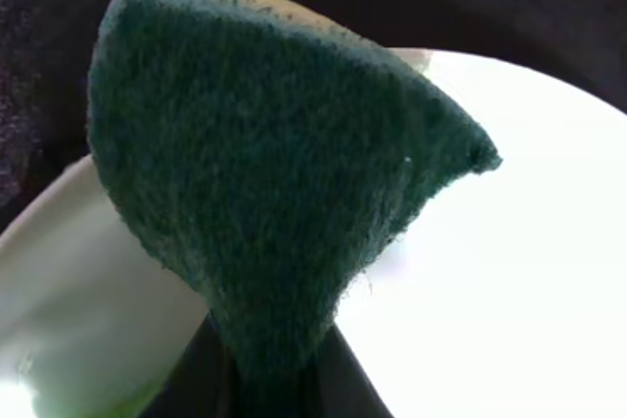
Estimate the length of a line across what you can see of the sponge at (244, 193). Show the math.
Real span ≈ 4.7 cm
Edge pixels: (88, 78), (355, 276)
Span in pixels = √((355 - 88)² + (276 - 78)²) = 332 px
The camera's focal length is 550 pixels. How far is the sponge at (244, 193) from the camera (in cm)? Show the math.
Distance = focal length × real span / span in pixels = 550 × 4.7 / 332 = 7.8 cm
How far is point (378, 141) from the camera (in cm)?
7.5
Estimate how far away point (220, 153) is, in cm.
7.4
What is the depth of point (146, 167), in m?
0.076
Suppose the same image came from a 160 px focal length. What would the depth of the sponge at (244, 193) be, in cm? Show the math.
Distance = focal length × real span / span in pixels = 160 × 4.7 / 332 = 2.3 cm
